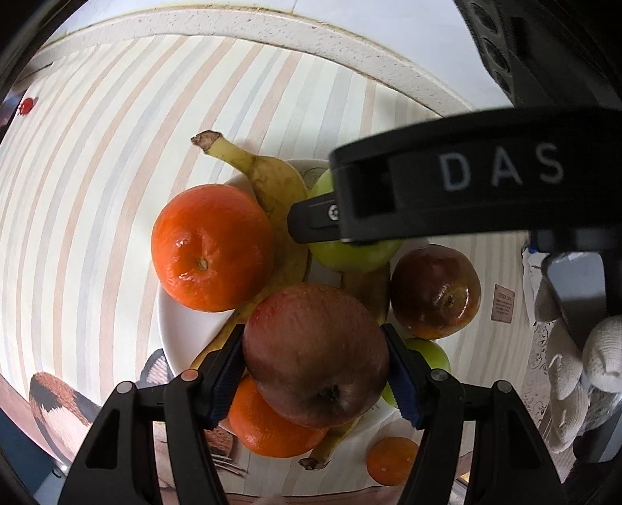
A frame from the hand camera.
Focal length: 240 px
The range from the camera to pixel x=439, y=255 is 13.5 centimetres.
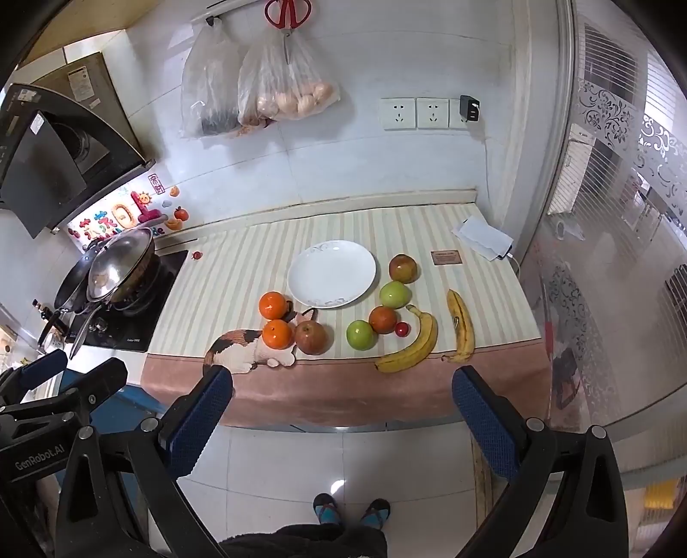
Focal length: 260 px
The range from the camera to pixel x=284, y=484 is 98.4 centimetres.
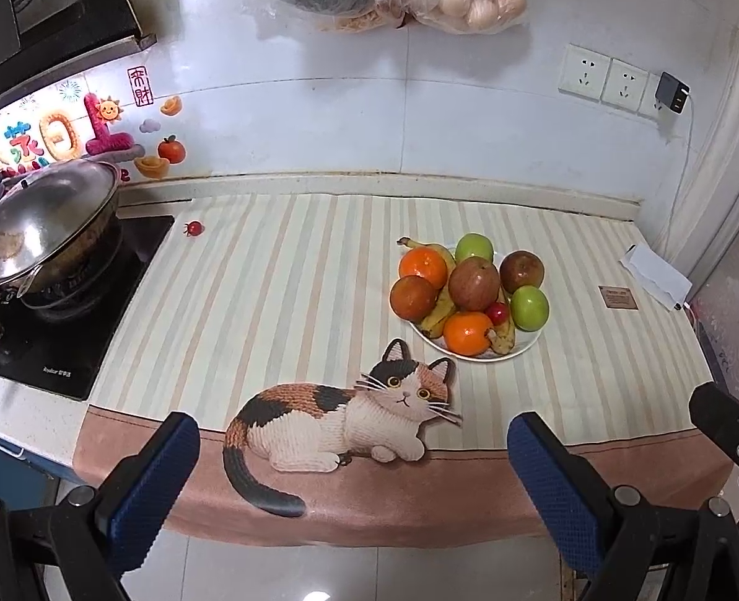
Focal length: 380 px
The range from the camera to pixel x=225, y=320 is 51.9 centimetres.
